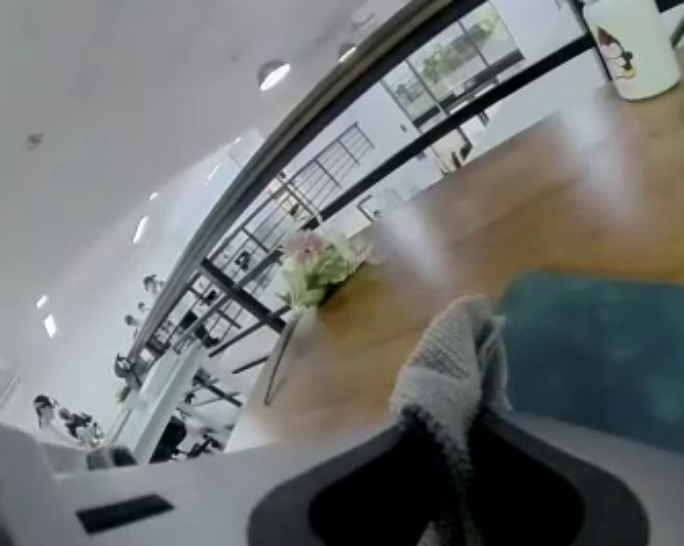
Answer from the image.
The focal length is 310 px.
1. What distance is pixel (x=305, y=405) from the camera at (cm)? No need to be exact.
About 35 cm
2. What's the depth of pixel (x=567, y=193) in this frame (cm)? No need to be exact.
About 23 cm
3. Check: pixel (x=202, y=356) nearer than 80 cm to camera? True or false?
False
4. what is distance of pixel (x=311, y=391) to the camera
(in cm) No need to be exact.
About 36 cm
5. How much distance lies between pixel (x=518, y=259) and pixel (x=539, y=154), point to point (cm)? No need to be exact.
About 18 cm
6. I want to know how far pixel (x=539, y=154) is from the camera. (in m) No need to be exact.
About 0.31 m
